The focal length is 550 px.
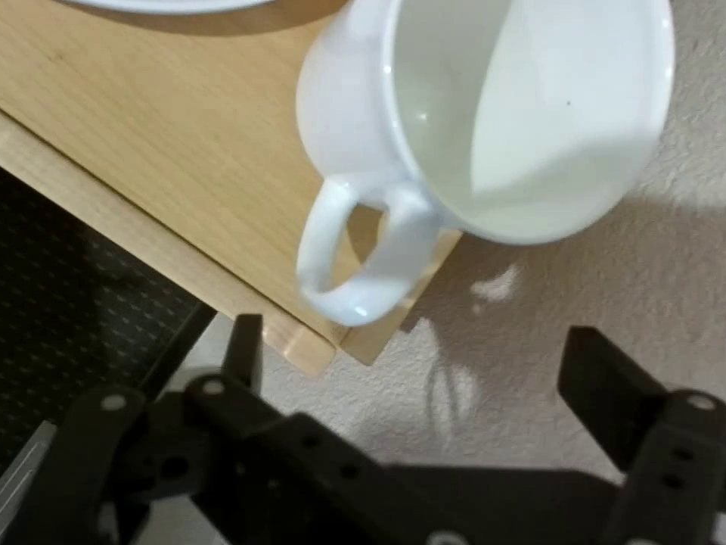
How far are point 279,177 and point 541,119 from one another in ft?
0.341

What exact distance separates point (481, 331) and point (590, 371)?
0.804 ft

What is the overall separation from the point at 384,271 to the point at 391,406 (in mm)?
277

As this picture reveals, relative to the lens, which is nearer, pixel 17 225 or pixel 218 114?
pixel 218 114

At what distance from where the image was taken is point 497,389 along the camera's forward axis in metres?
0.358

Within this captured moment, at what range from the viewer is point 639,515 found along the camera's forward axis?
0.079 metres

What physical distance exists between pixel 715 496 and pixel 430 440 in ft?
0.971

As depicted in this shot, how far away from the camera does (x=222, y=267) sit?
236 millimetres

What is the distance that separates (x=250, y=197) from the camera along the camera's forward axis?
0.737 ft

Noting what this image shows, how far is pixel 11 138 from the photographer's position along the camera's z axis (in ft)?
0.659

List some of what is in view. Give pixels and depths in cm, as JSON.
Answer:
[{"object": "mug", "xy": [439, 129], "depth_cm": 17.6}]

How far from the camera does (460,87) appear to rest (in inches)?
6.87

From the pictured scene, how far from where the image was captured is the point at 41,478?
8.3 centimetres

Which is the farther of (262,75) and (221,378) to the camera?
(262,75)

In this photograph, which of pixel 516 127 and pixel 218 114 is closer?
pixel 516 127

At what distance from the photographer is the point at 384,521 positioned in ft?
0.240

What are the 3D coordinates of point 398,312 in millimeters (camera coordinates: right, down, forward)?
(16, 19, 256)

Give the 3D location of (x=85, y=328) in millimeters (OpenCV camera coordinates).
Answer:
(-453, 92, 874)
